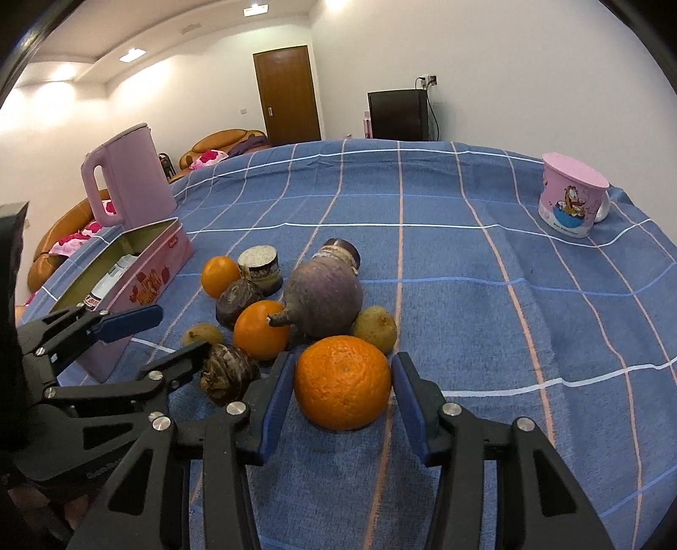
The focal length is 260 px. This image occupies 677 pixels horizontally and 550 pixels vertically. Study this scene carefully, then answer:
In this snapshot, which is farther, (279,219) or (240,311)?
(279,219)

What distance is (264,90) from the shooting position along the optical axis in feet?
10.093

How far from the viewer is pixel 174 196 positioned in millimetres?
480

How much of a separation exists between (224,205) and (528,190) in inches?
19.03

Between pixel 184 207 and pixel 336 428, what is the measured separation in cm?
50.9

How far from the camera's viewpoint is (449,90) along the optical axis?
107.2cm

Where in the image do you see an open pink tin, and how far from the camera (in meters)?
(140,279), 0.196 meters

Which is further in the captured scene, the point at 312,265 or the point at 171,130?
the point at 171,130

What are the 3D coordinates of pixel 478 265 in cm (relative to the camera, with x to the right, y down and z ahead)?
(11.4, -2.1, 19.5)

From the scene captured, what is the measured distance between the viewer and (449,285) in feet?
0.598

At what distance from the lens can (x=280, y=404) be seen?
0.282 feet

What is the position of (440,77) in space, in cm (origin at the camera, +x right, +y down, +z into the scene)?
(59.2, -128.1, 107.5)

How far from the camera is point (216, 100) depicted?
289.9cm

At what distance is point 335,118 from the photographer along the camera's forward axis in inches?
121.19

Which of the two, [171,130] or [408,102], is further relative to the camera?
[171,130]

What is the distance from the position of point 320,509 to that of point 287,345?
9.5cm

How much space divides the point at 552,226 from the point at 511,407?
10.45 inches

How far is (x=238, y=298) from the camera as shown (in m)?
0.170
